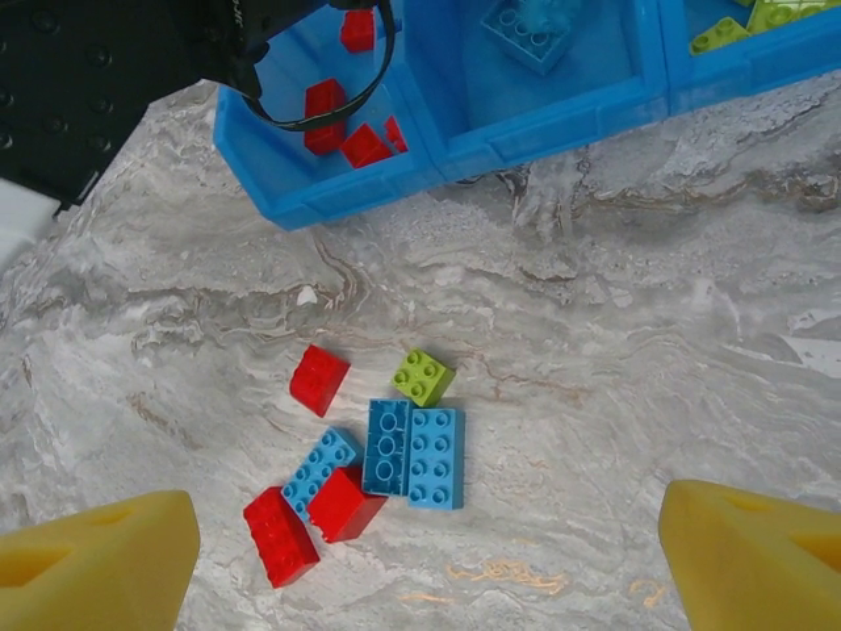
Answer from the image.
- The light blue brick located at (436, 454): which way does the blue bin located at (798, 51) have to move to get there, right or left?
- Left
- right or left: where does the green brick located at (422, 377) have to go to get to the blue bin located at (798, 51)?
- Right
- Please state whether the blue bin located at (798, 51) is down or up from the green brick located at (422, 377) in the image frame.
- Up
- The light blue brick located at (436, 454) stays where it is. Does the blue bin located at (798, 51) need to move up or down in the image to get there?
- Down
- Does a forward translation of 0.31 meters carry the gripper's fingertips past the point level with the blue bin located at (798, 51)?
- Yes
